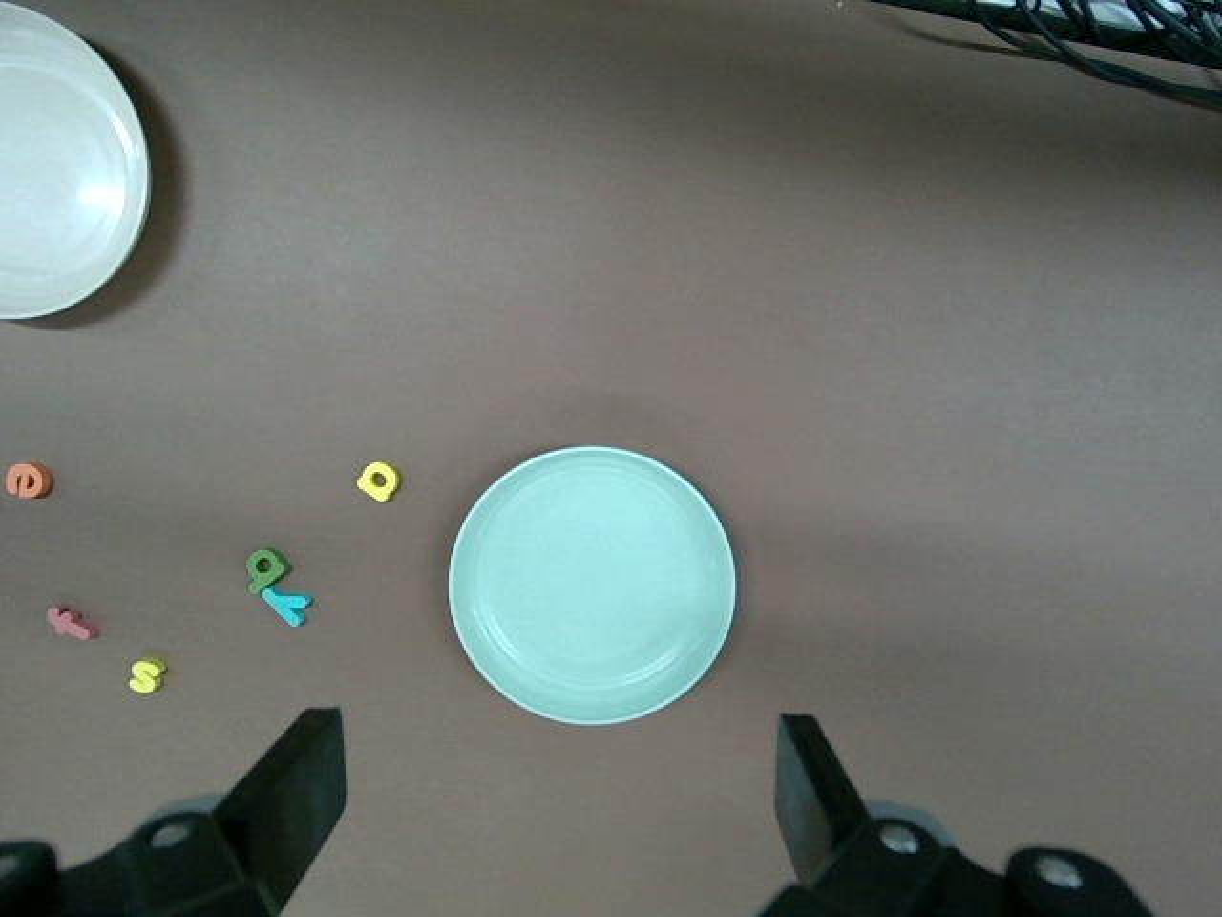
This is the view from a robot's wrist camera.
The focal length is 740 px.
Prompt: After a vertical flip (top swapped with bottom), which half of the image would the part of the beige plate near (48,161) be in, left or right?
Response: Left.

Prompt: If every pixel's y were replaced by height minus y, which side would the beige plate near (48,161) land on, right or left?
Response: Left.

